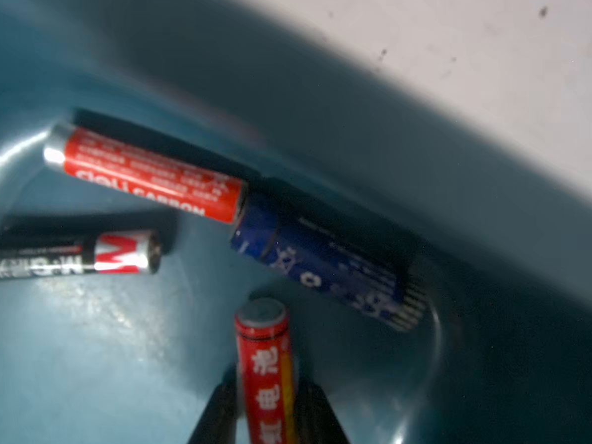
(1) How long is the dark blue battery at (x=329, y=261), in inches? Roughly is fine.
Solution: 2
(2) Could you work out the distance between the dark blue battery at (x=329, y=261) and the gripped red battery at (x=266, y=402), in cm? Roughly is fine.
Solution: 4
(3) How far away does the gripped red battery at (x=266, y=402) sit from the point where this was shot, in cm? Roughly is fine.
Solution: 8
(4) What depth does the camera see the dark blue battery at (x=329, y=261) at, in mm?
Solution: 76
